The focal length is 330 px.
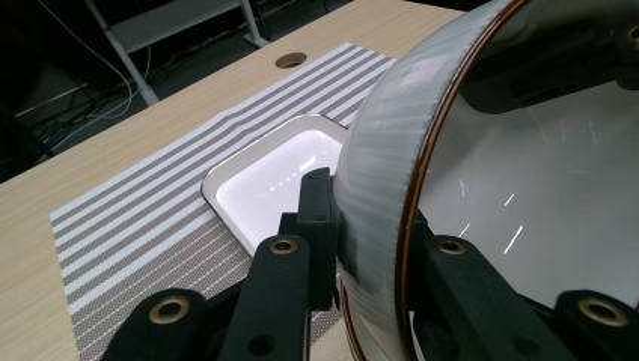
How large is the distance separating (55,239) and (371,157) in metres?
0.383

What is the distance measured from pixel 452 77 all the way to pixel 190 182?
331mm

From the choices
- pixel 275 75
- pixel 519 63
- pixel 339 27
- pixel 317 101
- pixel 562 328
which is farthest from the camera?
pixel 339 27

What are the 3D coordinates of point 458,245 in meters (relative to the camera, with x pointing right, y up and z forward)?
(0.030, -0.014, 0.070)

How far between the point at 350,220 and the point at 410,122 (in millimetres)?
28

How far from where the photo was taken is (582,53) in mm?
79

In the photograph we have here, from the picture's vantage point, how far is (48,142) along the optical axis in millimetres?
1717

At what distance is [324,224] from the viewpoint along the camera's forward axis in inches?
3.04

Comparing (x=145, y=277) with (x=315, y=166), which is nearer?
(x=145, y=277)

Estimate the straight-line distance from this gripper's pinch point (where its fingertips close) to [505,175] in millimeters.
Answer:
85

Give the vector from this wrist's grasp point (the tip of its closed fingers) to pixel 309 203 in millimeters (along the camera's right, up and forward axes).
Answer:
(-12, 1, -27)

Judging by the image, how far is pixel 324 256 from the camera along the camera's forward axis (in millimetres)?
77

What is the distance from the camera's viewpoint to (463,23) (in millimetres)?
76

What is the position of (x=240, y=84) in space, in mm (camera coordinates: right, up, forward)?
(-116, 141, 480)

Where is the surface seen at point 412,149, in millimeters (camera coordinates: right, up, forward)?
(18, 6, 64)

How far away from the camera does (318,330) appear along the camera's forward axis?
0.729 feet

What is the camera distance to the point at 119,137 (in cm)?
44.1

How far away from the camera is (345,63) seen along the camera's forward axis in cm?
46.3

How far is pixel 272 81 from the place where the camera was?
0.469 m

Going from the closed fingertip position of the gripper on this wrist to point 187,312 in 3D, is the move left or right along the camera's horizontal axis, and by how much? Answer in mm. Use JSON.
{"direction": "left", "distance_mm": 33}

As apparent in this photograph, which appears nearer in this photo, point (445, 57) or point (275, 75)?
point (445, 57)

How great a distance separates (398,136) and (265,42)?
2.217 meters

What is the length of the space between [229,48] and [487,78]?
2.338 metres

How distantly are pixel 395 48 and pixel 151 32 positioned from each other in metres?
1.750

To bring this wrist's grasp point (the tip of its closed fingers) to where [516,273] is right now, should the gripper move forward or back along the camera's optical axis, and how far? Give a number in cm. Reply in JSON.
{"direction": "forward", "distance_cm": 2.9}

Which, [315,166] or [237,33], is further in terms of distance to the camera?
[237,33]

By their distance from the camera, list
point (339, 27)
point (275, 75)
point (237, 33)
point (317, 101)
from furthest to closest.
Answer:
point (237, 33) > point (339, 27) > point (275, 75) > point (317, 101)
